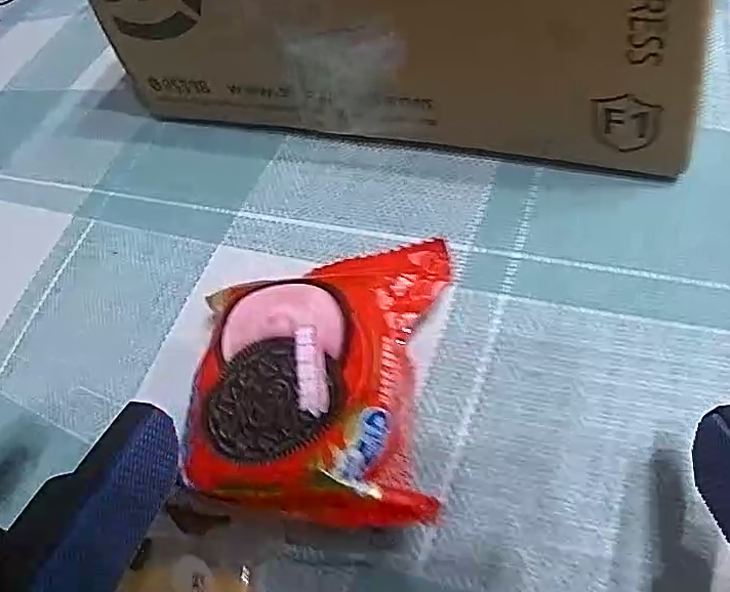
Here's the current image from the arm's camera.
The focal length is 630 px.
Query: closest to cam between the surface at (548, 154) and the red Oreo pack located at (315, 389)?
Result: The red Oreo pack located at (315, 389)
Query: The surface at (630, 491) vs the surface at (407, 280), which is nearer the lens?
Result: The surface at (630, 491)
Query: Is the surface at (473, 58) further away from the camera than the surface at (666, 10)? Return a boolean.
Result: True
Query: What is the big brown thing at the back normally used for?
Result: It is a cardboard box, normally used for packing, shipping or storing goods.
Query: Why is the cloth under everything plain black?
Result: It isn't; it's checked in pale blue-green and white.
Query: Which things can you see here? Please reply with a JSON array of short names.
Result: ["red snack packet", "cardboard box", "checked tablecloth", "dark gripper fingers", "partly visible yellowish item"]
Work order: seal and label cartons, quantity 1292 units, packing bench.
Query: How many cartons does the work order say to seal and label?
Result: The work order calls for 1292 units.
